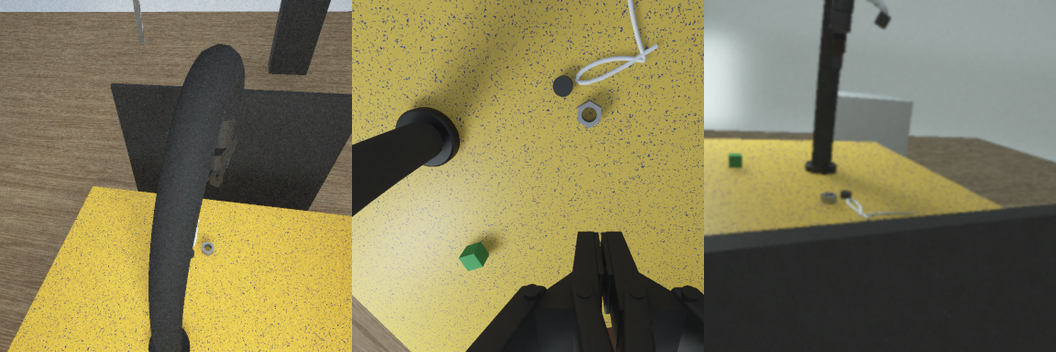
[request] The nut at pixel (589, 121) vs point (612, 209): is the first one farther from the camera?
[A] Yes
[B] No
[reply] B
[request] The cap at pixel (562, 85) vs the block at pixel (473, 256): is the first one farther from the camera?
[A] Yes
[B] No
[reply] B
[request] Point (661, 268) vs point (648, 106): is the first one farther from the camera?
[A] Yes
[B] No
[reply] A
